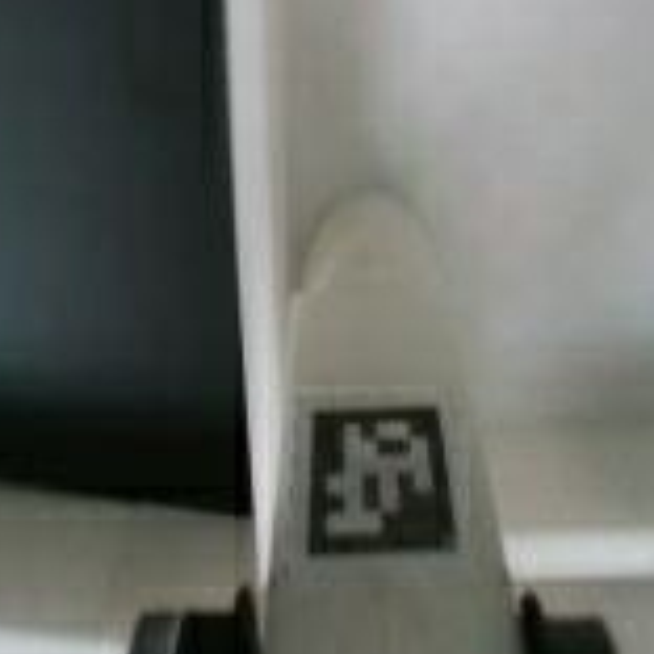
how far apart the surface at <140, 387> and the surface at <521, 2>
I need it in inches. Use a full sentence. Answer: The distance separating the surface at <140, 387> and the surface at <521, 2> is roughly 4.1 inches.
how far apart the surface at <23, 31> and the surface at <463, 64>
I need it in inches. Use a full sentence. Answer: The distance separating the surface at <23, 31> and the surface at <463, 64> is roughly 3.8 inches.
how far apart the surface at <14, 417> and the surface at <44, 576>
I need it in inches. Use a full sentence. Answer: The distance separating the surface at <14, 417> and the surface at <44, 576> is roughly 1.0 inches.
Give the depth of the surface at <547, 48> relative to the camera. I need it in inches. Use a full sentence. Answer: The camera sees the surface at <547, 48> at a depth of 5.5 inches.
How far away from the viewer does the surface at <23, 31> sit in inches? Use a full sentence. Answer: Relative to the camera, the surface at <23, 31> sits at a depth of 5.8 inches.
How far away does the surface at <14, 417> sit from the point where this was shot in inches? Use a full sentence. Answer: Along the camera's viewing axis, the surface at <14, 417> is 6.8 inches out.
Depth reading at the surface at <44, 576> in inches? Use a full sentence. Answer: The range from the camera to the surface at <44, 576> is 6.3 inches.
